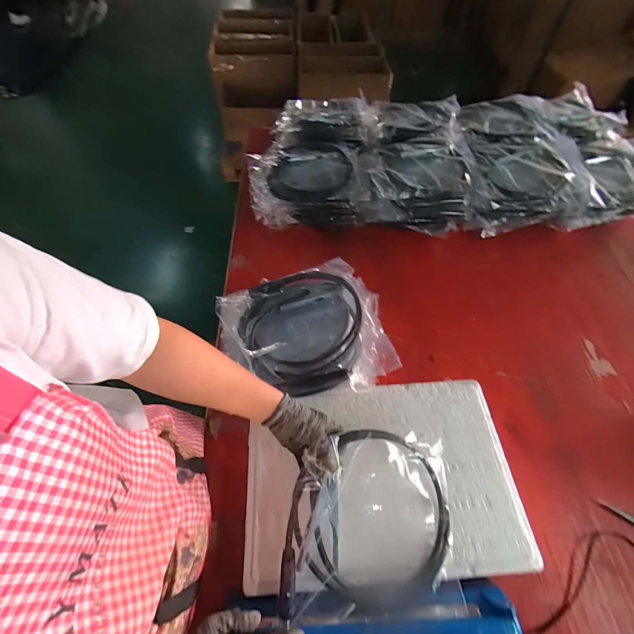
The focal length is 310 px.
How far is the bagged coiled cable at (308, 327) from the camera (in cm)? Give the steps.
Edge pixels: (220, 345), (378, 297)
Physical size ≈ 33.2 cm
Apparent size = √((378 − 220)² + (345 − 297)²) = 165 px
Distance = focal length × physical size / apparent size = 310 × 33.2 / 165 = 62.4 cm
